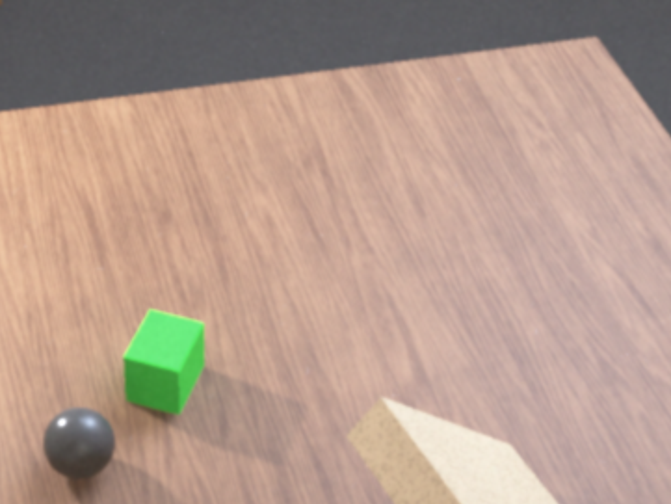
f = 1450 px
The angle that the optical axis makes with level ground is 41 degrees.
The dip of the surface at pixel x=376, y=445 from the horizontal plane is 48 degrees.
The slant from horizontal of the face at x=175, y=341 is 0 degrees.
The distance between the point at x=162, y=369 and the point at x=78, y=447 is 8.6 cm.
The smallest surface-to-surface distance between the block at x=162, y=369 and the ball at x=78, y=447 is 4.2 cm.
